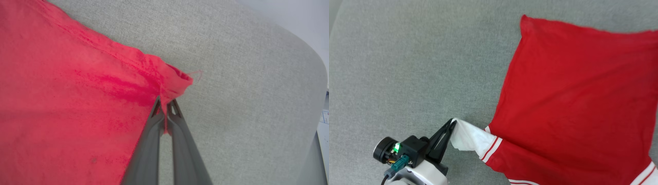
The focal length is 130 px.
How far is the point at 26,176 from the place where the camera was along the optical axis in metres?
0.14

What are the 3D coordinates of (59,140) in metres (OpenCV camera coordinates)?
(-0.124, 0.059, 0.147)

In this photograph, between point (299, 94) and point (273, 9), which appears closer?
point (299, 94)

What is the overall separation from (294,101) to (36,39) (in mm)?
377

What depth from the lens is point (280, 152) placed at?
0.659ft

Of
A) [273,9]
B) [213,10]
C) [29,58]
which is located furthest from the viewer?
[273,9]

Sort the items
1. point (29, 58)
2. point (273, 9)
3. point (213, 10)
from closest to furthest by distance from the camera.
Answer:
point (29, 58) < point (213, 10) < point (273, 9)

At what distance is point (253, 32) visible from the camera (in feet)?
0.62

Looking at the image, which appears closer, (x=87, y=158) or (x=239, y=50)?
(x=87, y=158)

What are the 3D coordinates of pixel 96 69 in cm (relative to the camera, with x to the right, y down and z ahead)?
(-7.9, -2.5, 14.7)

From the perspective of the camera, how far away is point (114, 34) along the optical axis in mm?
157

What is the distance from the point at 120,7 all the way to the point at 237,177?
0.966 ft

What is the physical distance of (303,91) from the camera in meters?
0.20

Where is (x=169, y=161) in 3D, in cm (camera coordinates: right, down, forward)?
(0.8, 9.4, 16.9)

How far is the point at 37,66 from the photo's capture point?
140mm

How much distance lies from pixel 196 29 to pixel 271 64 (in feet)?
0.43

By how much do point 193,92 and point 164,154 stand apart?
0.09 m

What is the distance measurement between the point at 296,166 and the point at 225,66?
23.4 cm

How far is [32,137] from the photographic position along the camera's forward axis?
0.468 feet

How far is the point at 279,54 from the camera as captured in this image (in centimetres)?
19.7

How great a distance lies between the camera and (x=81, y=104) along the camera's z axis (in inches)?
5.83

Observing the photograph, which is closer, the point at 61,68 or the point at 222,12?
the point at 61,68

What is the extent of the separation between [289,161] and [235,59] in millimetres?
206
